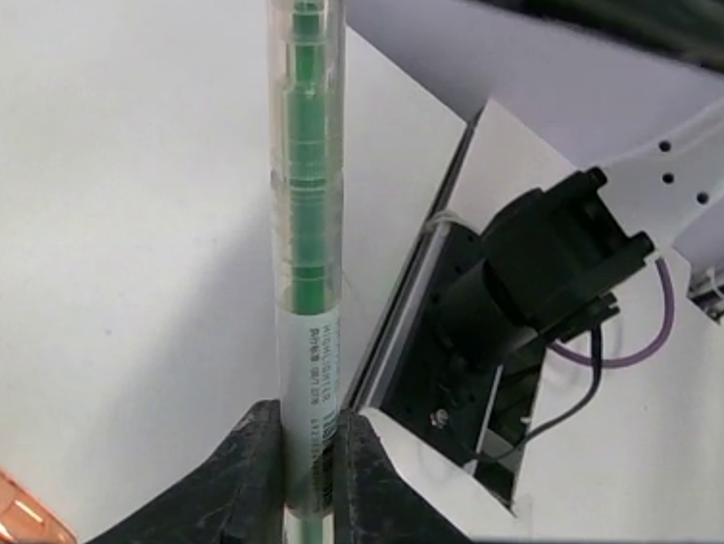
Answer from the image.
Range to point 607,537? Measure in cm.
52.5
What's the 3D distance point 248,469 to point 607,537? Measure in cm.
48.8
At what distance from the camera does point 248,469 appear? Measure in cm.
10.6
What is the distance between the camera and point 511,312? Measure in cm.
47.8
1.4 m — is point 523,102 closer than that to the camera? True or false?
true
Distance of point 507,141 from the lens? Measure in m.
0.718
